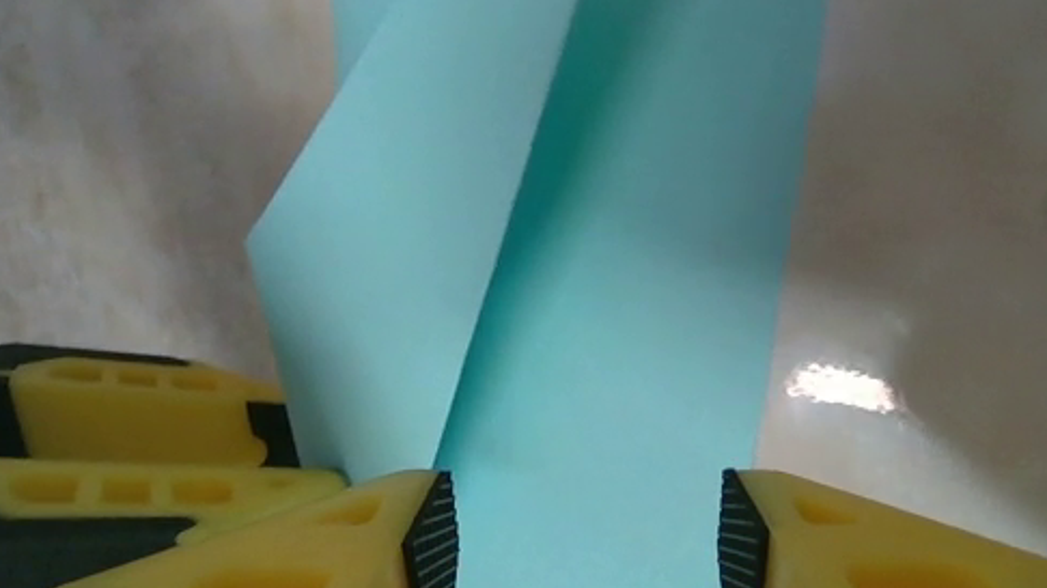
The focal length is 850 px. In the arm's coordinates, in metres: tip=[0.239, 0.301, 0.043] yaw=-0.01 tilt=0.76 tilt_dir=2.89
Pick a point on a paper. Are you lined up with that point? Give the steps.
Paper: pixel (610, 395)
Going straight down, the gripper lands at: (747, 397)
Offset right in the image ≈ -0.023 m
Offset up in the image ≈ -0.008 m
Image right, in the arm's axes = (cos(yaw), sin(yaw)) = (cos(-0.01), sin(-0.01)) = (1.000, -0.010)
Image up, in the arm's axes = (-sin(yaw), cos(yaw)) = (0.010, 1.000)
Move = offset right * image right + offset up * image up = -0.023 * (1.000, -0.010) + (-0.008) * (0.010, 1.000) = (-0.023, -0.008) m
Target = tip + move = (0.239, 0.301) + (-0.023, -0.008) = (0.216, 0.293) m
Length of the move = sqrt((-0.023)^2 + (-0.008)^2) = 0.024 m
Lined up (within 0.02 m)? 0.024 >= 0.02, so no
